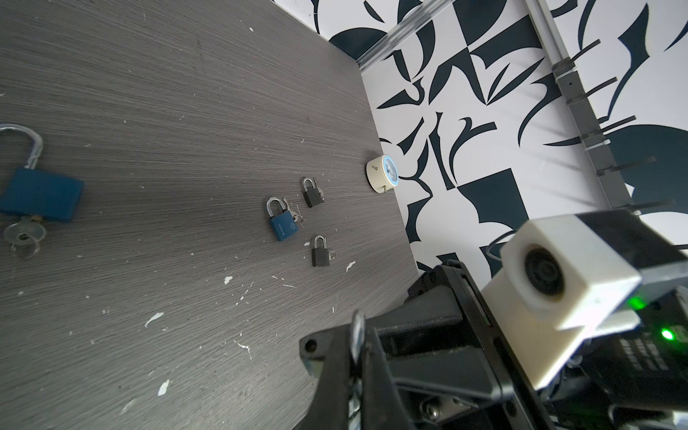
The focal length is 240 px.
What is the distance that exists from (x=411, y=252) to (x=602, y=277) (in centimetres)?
63.2

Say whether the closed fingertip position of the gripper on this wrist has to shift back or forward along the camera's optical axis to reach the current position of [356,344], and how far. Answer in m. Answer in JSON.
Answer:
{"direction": "back", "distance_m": 0.017}

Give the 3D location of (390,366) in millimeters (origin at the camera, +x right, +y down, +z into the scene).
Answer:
(18, 72, 115)

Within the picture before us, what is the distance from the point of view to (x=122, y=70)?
0.27 metres

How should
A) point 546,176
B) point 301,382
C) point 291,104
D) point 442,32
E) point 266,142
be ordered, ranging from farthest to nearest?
point 442,32
point 546,176
point 291,104
point 266,142
point 301,382

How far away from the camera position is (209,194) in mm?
309

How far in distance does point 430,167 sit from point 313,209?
0.43 m

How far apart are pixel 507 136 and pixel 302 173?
20.34 inches

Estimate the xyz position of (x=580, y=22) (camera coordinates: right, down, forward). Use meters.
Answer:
(0.488, -0.367, 0.514)

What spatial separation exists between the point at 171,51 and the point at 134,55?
0.05 metres

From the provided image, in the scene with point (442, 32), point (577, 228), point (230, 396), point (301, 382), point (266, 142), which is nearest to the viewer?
point (577, 228)

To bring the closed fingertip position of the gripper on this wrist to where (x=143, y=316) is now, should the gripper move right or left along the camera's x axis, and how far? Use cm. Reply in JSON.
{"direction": "left", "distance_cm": 20.0}

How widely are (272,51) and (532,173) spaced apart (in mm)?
638

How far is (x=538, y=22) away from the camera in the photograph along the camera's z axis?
0.54 meters

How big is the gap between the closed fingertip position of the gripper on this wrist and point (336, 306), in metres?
0.34

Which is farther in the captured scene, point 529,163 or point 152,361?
point 529,163

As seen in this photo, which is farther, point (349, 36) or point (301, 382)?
point (349, 36)

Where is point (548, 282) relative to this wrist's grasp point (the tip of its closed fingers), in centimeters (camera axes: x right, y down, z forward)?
(7.7, -2.3, 0.0)

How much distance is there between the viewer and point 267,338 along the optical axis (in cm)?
31.3

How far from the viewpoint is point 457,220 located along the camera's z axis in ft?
2.24

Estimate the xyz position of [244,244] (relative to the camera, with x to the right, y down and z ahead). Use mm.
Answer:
(-146, 49, 325)

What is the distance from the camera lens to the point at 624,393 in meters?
0.14

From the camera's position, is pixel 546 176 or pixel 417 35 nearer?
pixel 546 176

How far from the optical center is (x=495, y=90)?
0.62 metres

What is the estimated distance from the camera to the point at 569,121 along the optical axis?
21.05 inches

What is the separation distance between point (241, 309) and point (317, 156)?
0.981ft

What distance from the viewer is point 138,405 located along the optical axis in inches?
8.36
